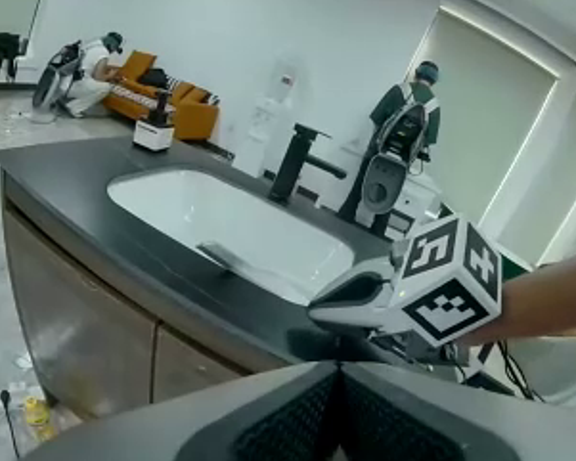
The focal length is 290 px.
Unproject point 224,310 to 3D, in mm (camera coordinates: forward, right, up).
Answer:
(330, -73, -92)

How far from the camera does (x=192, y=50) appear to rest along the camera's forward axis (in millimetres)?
3291

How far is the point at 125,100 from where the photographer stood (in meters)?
3.013

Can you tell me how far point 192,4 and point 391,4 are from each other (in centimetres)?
245.3

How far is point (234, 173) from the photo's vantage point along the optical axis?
763mm

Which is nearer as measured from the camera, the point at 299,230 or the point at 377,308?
the point at 377,308

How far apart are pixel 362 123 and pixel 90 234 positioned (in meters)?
3.082

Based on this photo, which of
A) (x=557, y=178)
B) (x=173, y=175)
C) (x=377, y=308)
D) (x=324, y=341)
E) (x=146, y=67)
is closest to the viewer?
(x=377, y=308)

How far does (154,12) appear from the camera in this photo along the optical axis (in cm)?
325.2

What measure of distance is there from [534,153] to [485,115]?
776 mm

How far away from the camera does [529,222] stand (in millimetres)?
2757

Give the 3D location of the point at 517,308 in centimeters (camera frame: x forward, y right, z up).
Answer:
(21.4, 21.2, -7.8)

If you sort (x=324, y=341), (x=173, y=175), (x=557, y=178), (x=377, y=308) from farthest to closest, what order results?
(x=557, y=178), (x=173, y=175), (x=324, y=341), (x=377, y=308)

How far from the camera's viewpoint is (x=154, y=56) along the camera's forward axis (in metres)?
3.426

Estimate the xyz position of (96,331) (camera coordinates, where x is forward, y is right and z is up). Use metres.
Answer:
(0.453, -0.330, -0.171)

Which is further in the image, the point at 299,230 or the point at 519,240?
the point at 519,240

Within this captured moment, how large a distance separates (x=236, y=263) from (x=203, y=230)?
0.970ft

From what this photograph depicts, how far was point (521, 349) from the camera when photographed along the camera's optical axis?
32.44 inches

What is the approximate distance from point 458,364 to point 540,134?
3652 millimetres

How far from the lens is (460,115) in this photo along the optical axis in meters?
2.681

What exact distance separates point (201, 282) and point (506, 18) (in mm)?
3783

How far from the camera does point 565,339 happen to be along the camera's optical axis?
0.692 meters
